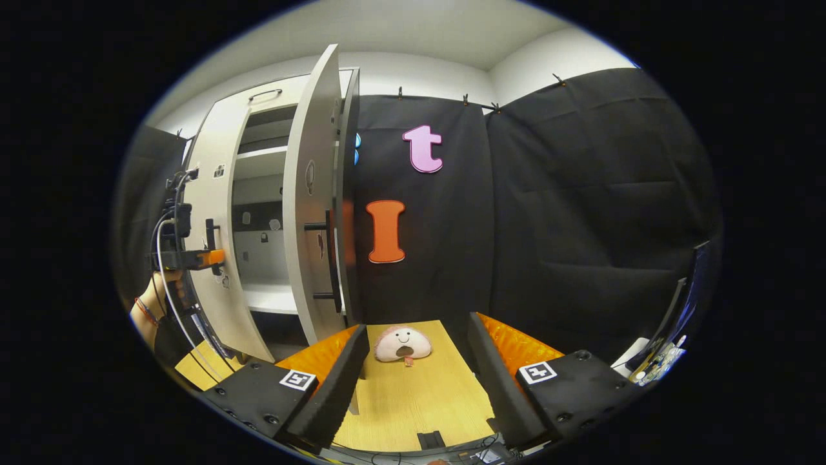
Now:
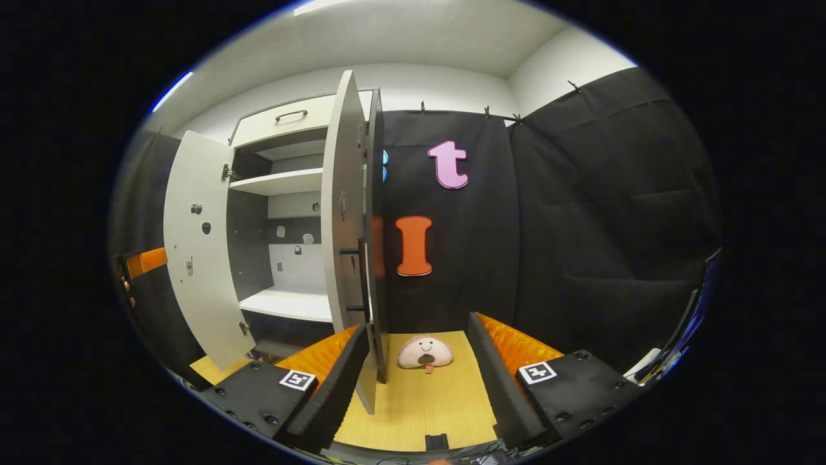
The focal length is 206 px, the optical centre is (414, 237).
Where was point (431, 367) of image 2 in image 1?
[410, 359]
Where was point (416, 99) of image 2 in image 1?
[394, 85]
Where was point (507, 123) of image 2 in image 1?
[485, 111]
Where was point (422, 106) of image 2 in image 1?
[400, 91]
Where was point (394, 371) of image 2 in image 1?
[372, 364]
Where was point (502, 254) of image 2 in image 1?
[476, 240]
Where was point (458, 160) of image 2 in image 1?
[433, 144]
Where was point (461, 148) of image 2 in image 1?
[437, 132]
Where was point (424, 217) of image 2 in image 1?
[396, 201]
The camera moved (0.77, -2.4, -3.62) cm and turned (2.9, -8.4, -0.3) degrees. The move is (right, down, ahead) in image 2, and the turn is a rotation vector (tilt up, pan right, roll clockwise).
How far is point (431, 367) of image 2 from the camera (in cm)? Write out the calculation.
In image 1: (410, 359)
Lens distortion: too large to triangulate
Estimated depth ≈ 62.3 cm
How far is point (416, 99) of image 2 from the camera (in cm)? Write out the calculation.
In image 1: (394, 85)
Lens distortion: too large to triangulate
Estimated depth ≈ 92.5 cm
